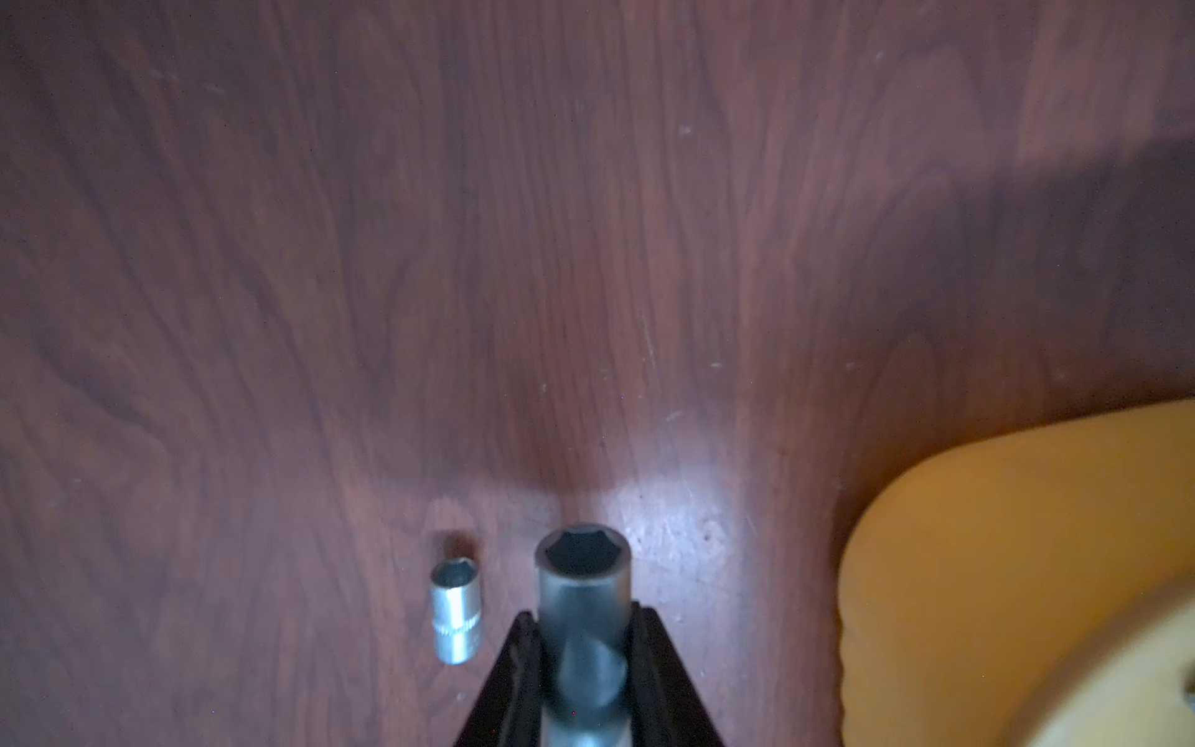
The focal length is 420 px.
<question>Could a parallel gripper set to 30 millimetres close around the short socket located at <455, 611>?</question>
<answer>Yes</answer>
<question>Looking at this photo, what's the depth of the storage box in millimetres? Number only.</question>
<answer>87</answer>
